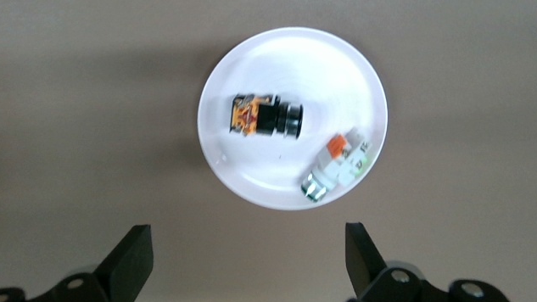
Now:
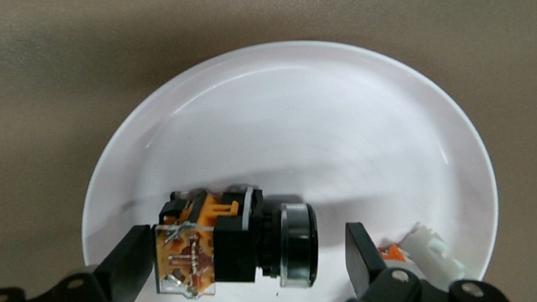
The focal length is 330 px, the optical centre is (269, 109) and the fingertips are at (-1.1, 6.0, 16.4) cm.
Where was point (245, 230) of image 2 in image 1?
[272, 105]
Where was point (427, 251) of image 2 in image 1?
[356, 137]
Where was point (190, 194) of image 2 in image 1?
[247, 94]
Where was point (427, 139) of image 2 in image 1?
[361, 85]
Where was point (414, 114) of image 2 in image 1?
[355, 71]
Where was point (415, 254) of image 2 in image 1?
[350, 139]
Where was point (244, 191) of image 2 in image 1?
[271, 97]
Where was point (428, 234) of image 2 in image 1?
[358, 132]
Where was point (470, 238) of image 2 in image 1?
[376, 134]
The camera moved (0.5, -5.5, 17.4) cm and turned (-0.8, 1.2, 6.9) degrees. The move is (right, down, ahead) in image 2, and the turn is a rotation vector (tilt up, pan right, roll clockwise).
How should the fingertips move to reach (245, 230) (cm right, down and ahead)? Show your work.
Match in image 1: (272, 105)
Lens distortion: small
With the camera's turn undone = (272, 105) rotated by (0.8, -1.2, -6.9) degrees = (264, 100)
Shift in y = 100 - 230 = -130 px
Pixels from centre = 100 - 109 = -9 px
Depth = (focal length · move down - pixels from centre · move ahead) / shift = (330 · (-5.5) - (-9) · 17.4) / (-130) = (-1815 - (-156.6)) / (-130) = -1658.4 / (-130) = 12.8 cm
Right of the camera = (x - centre x) · depth / focal length = (245 - 269) · 12.8 / 330 = -0.9 cm
Down from the camera = (y - centre y) · depth / focal length = (230 - 109) · 12.8 / 330 = 4.7 cm
Offset = (right, down, depth) - fingertips = (-0.9, 4.7, 12.8) - (-1.1, 6.0, 16.4) = (0.2, -1.3, -3.6) cm
Between the fingers? maybe
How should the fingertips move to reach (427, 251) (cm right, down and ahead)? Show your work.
Match in image 1: (356, 137)
Lens distortion: small
With the camera's turn undone = (356, 137) rotated by (0.8, -1.2, -6.9) degrees = (351, 122)
Shift in y = 122 - 251 = -129 px
Pixels from centre = 122 - 109 = 13 px
Depth = (focal length · move down - pixels from centre · move ahead) / shift = (330 · (-5.5) - 13 · 17.4) / (-129) = (-1815 - 226.2) / (-129) = -2041.2 / (-129) = 15.8 cm
Right of the camera = (x - centre x) · depth / focal length = (427 - 269) · 15.8 / 330 = 7.6 cm
Down from the camera = (y - centre y) · depth / focal length = (251 - 109) · 15.8 / 330 = 6.8 cm
Offset = (right, down, depth) - fingertips = (7.6, 6.8, 15.8) - (-1.1, 6.0, 16.4) = (8.7, 0.8, -0.6) cm
Between the fingers? no
